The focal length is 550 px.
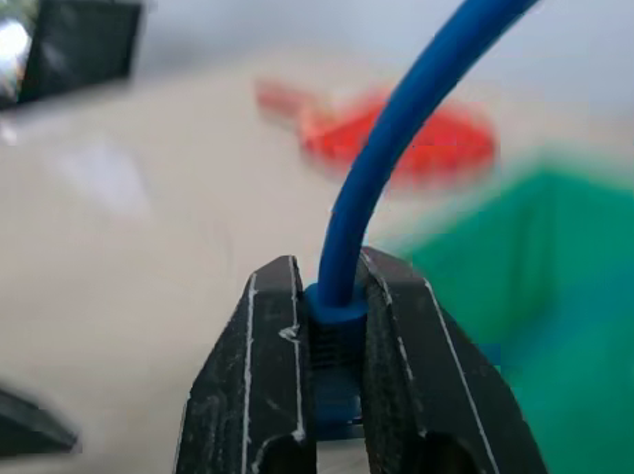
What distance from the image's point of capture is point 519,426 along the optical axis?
0.06 meters

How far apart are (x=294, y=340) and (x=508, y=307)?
0.21m

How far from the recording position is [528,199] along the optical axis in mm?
239

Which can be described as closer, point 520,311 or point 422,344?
point 422,344

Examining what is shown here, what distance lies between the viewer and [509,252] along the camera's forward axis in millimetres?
240

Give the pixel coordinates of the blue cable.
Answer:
[446,73]

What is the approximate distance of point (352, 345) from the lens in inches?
3.34

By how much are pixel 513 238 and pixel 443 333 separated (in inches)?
7.12

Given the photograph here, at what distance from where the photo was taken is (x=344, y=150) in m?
0.45

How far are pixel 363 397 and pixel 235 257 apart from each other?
0.870 ft

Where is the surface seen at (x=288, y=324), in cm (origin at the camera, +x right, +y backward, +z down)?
(-0.4, -7.2, 1.2)

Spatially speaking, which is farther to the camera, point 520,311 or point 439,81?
point 520,311

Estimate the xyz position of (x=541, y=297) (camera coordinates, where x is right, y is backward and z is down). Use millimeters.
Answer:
(106, -268, 29)

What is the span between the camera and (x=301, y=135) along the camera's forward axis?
1.643 feet

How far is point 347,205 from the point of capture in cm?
7.5

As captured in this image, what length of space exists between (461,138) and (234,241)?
229mm

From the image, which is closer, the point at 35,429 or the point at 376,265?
the point at 376,265

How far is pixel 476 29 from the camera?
6.3 centimetres
